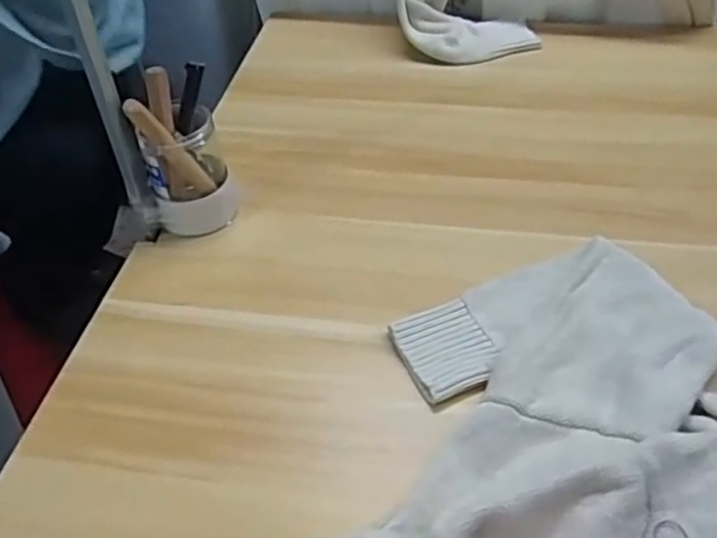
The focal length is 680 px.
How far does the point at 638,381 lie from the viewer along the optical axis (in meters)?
0.503

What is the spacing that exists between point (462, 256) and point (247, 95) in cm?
40.5

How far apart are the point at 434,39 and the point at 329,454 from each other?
57.8 centimetres

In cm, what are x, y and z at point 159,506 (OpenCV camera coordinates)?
(-14.3, 16.8, 50.7)

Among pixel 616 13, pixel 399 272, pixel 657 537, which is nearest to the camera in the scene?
pixel 657 537

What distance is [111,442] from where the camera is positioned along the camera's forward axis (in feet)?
1.778

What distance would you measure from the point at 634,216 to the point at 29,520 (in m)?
0.583

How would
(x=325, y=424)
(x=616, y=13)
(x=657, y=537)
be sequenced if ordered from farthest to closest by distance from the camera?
(x=616, y=13) → (x=325, y=424) → (x=657, y=537)

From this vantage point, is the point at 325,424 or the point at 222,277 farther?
the point at 222,277

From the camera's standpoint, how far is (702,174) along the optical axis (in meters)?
0.679

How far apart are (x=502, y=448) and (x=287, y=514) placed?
15.8cm

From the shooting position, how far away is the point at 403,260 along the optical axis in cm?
63.0

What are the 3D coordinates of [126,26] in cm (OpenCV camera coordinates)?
(-34.4, -36.3, 98.1)

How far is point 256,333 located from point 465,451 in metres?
0.205

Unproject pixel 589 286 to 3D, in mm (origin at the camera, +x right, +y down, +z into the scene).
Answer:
(202, 14, 589)

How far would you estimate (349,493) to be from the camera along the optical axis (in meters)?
0.493

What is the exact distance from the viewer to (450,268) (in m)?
0.624

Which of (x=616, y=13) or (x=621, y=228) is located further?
(x=616, y=13)

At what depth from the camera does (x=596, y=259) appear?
612mm

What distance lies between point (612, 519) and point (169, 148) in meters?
0.477

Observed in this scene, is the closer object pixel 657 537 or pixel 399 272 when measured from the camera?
pixel 657 537

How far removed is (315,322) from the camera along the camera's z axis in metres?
0.599

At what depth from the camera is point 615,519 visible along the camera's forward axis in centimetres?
43.1
